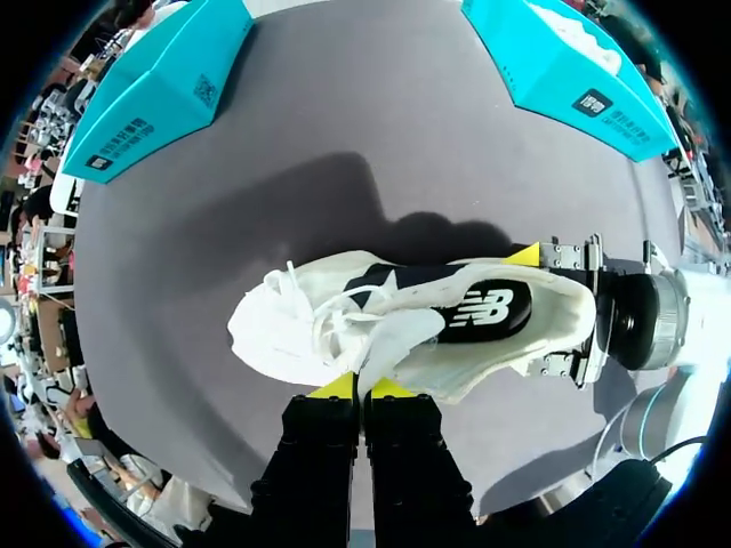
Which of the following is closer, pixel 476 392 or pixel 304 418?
pixel 304 418

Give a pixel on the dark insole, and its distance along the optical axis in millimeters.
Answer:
(486, 312), 184 millimeters

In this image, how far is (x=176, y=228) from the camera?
0.241 metres

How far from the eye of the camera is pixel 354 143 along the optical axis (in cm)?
22.5

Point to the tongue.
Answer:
(383,336)

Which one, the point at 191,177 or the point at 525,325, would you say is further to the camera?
the point at 191,177

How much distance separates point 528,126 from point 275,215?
0.332m

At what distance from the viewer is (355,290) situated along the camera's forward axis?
16.7cm

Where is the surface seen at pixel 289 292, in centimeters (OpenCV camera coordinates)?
(-5.5, 1.0, 17.6)

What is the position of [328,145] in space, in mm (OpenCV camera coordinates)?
(-37, -143, 227)

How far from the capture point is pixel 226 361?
24.1 centimetres

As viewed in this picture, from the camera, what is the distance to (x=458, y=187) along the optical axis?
220 mm

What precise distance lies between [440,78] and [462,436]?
0.443 meters

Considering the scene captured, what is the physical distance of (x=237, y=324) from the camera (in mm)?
188

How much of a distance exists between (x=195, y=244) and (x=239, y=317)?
0.132 m

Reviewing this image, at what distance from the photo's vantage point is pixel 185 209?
24.0cm

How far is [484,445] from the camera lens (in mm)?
224

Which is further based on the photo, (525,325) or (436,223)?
(436,223)

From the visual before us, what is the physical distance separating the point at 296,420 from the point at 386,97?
30.4cm
